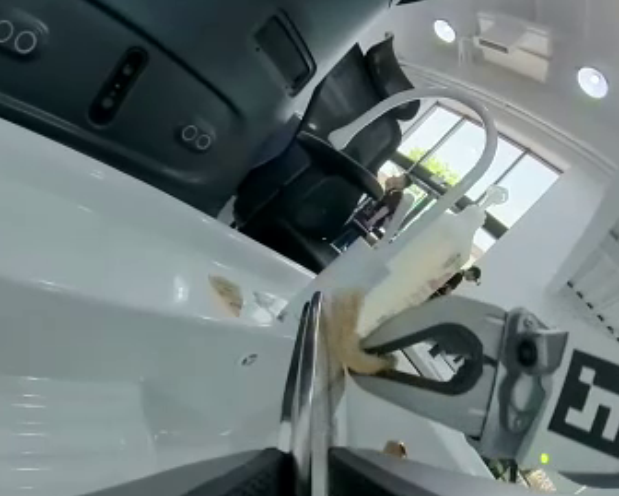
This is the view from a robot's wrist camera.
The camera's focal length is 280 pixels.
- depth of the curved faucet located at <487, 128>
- 310 mm
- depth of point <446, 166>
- 5559 mm
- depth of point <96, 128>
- 254 mm
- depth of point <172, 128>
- 317 mm
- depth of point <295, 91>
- 412 mm
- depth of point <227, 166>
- 425 mm
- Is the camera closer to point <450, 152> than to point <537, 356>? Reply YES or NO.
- NO
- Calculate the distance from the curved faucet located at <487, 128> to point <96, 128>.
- 440 mm
